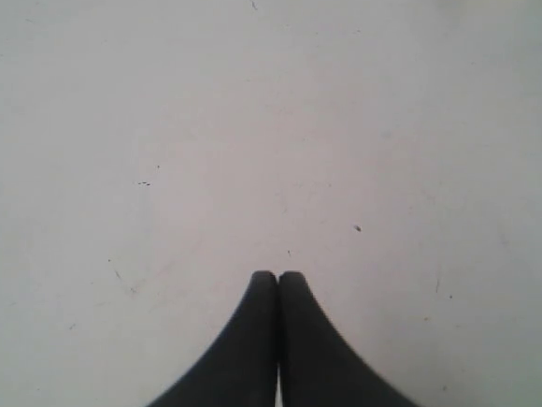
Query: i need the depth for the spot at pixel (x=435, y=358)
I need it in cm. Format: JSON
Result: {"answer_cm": 21.9}
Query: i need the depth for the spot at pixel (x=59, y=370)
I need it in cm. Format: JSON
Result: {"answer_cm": 25.5}
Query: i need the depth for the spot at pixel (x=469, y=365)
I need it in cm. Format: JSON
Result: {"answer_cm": 21.5}
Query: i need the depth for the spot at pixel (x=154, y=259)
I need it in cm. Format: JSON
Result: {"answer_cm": 29.0}
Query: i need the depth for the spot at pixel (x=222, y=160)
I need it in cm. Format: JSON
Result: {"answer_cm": 33.6}
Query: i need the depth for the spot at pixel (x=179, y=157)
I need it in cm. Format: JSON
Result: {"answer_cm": 34.7}
